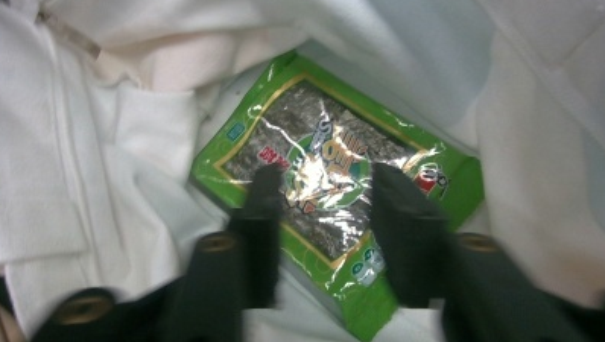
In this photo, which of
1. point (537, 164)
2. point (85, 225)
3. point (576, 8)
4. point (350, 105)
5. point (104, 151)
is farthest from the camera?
point (350, 105)

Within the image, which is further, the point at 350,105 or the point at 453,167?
the point at 350,105

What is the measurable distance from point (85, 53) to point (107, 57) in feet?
0.048

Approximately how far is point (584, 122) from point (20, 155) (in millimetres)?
204

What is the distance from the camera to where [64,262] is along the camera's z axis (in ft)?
0.381

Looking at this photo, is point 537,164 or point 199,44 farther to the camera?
point 199,44

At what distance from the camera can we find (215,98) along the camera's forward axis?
0.725 feet

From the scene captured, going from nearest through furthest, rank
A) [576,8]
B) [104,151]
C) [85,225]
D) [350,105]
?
[576,8] < [85,225] < [104,151] < [350,105]

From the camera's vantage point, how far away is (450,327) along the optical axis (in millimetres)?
68

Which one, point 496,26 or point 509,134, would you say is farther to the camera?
point 509,134

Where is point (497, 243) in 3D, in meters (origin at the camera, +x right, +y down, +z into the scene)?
(0.042, 0.016, 0.072)

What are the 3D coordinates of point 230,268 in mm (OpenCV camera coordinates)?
(-14, 18, 62)

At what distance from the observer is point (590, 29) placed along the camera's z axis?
0.100 m

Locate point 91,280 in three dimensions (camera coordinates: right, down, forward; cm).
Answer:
(-8.1, 4.2, 12.4)

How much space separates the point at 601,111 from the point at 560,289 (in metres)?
0.087

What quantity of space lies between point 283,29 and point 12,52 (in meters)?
0.133

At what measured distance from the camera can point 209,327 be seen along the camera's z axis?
0.163ft

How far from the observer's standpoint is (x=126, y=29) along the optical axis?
18.8 cm

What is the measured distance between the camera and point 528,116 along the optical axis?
146mm

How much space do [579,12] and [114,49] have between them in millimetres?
225

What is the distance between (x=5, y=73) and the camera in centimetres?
12.8

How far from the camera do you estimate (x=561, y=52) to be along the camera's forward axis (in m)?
0.112

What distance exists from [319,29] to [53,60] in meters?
0.132
